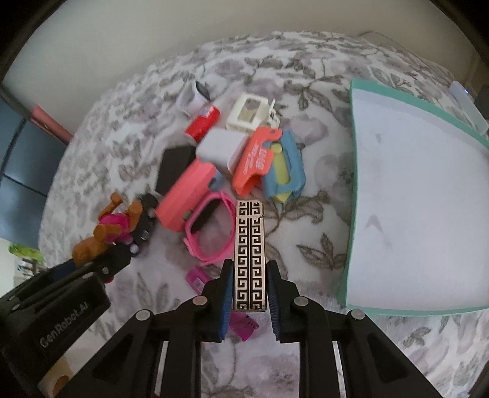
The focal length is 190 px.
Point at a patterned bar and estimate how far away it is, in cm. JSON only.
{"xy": [250, 297], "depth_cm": 9.8}
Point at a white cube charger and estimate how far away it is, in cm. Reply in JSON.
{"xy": [221, 147], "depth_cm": 17.1}
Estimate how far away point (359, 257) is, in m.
0.133
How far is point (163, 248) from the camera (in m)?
0.188
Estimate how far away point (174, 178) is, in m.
0.176
